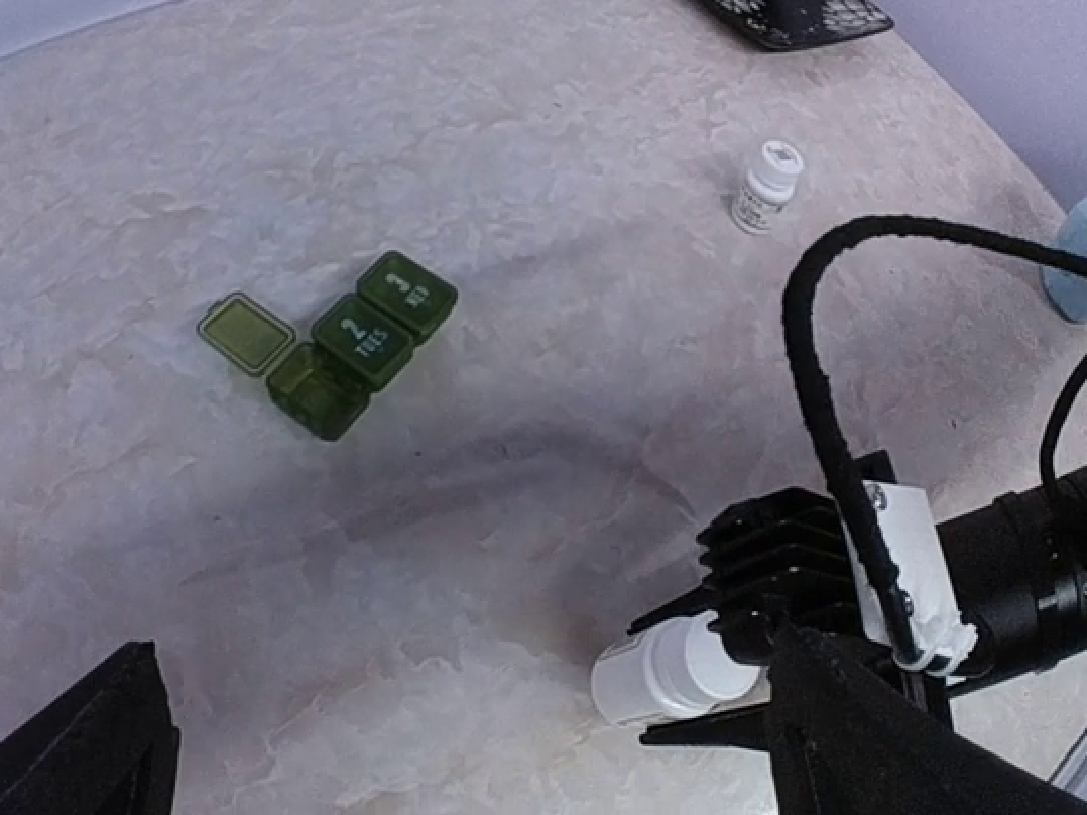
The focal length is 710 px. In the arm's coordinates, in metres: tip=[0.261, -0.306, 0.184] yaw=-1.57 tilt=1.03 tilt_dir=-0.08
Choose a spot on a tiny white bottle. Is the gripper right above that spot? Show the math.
Tiny white bottle: pixel (773, 170)
Where the gripper would land: (413, 720)
Offset right in the picture ~ 0.187 m
Offset up in the picture ~ 0.253 m
Picture right, in the arm's axes = (cos(yaw), sin(yaw)) = (cos(-1.57), sin(-1.57)) = (0.001, -1.000)
Picture up, in the arm's axes = (-sin(yaw), cos(yaw)) = (1.000, 0.001)
Move = offset right * picture right + offset up * picture up = 0.187 * (0.001, -1.000) + 0.253 * (1.000, 0.001) = (0.253, -0.187) m
Goal = tip + move = (0.261, -0.306) + (0.253, -0.187) = (0.514, -0.493) m
Distance to move = sqrt(0.253**2 + (-0.187)**2) = 0.315 m
Lined up (within 0.02 m)? 0.315 >= 0.02, so no
